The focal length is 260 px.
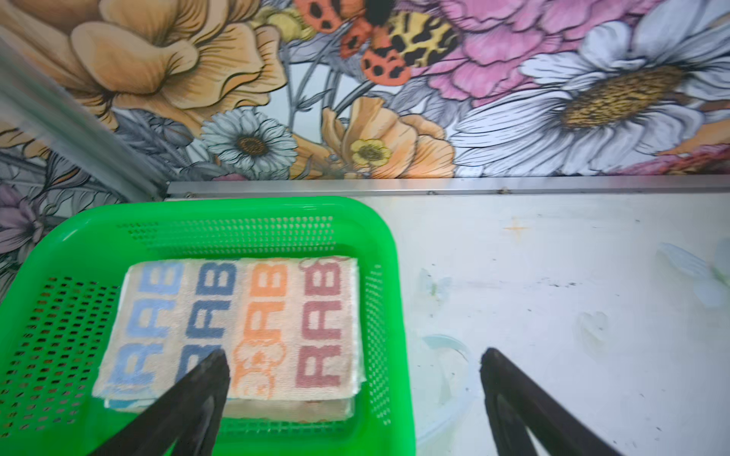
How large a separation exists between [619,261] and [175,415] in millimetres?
487

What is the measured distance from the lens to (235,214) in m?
0.284

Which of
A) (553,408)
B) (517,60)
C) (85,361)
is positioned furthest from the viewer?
(85,361)

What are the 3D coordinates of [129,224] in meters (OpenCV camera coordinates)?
(-0.255, 0.005, 0.289)

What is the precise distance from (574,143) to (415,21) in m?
0.287

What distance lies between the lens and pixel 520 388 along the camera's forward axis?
74 mm

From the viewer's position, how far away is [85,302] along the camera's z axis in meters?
0.295

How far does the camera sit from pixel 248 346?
0.266 m

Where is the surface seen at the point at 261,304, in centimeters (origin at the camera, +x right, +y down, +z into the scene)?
(-10.5, 8.7, 28.3)

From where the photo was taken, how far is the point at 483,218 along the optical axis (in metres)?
0.373

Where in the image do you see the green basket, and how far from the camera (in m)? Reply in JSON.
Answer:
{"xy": [257, 207], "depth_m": 0.279}

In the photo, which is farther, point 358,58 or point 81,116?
point 81,116

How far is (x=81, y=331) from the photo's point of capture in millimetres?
286

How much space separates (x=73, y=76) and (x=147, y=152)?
11.8 cm

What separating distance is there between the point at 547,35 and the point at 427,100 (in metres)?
0.114

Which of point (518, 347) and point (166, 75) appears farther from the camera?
point (518, 347)

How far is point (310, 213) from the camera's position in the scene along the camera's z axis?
0.929 feet

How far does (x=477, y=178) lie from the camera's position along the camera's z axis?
1.366 feet
